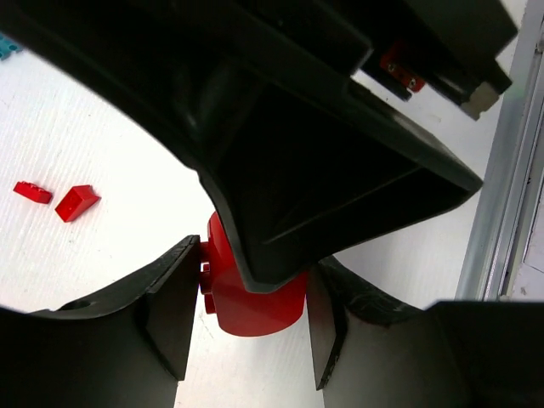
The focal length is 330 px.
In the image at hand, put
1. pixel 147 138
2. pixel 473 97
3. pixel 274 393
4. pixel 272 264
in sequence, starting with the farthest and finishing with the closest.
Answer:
1. pixel 147 138
2. pixel 274 393
3. pixel 272 264
4. pixel 473 97

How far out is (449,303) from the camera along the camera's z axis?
0.035m

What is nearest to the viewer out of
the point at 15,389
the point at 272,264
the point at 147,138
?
the point at 15,389

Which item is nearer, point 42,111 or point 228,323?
point 228,323

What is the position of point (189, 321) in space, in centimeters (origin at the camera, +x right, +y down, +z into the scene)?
(-2.7, 4.1, 11.8)

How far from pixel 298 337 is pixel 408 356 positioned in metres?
0.262

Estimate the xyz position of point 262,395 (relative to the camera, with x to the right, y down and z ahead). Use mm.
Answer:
(-3, 162, 284)

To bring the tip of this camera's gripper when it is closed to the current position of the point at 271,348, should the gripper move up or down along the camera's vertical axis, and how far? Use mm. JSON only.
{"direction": "down", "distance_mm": 106}

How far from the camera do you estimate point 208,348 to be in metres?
0.289

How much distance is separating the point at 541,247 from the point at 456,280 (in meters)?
0.080

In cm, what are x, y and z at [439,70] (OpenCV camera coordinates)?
(3.9, -3.1, 7.5)

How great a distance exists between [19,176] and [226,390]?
10.61 inches

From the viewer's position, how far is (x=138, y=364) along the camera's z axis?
0.072 metres

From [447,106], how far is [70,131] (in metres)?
0.353

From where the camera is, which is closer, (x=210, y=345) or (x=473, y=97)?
(x=473, y=97)

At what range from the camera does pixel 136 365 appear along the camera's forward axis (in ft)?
0.235

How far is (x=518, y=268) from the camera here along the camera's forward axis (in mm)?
291

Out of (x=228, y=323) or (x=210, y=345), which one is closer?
(x=228, y=323)

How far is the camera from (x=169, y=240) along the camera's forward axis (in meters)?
0.299

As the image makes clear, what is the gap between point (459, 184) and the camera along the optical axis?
7.6 centimetres

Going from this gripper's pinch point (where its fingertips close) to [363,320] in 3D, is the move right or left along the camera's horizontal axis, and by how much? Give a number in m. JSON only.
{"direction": "right", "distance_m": 0.023}

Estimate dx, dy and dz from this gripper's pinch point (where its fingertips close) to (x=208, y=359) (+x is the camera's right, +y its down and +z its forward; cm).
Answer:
(-4.4, 11.6, 13.8)

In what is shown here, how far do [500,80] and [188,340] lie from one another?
117 mm

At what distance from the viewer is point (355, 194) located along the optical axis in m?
0.079

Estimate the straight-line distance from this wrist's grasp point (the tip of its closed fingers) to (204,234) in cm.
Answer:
15.8

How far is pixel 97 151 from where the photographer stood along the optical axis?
0.307m

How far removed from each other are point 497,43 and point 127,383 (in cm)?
10.2
